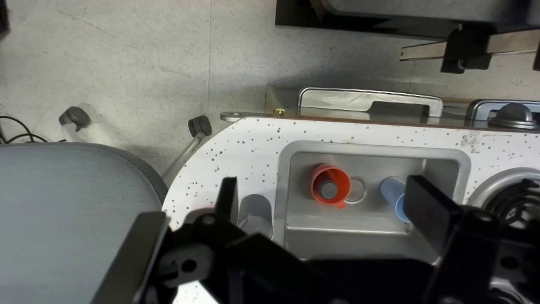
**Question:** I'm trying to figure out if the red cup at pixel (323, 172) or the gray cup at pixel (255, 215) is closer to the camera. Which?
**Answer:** the gray cup

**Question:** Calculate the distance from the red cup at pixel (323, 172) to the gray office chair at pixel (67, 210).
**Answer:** 16.9 inches

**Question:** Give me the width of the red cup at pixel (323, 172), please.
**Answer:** 2.3 inches

